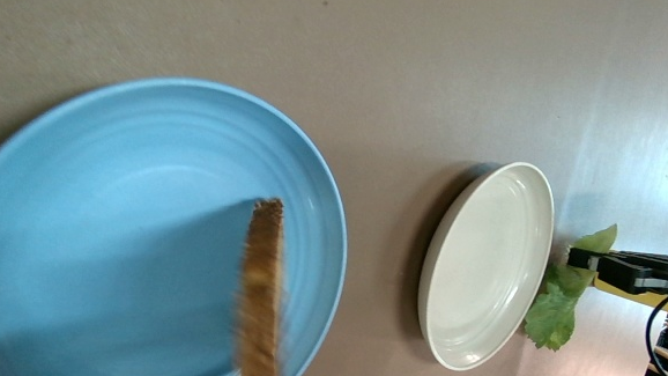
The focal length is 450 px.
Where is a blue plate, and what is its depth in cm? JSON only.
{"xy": [93, 262], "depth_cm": 20.7}
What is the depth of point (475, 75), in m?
0.35
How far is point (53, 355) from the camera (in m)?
0.21
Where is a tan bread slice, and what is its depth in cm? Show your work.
Pixel: (257, 353)
Opposite edges: (238, 356), (278, 357)
Size in the image = √((278 − 238)² + (357 − 356)²) = 40 px
Real size ≈ 1.4 cm
Distance from the camera = focal length × real size / size in the image = 450 × 1.4 / 40 = 15.8 cm
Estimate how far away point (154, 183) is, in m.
0.22
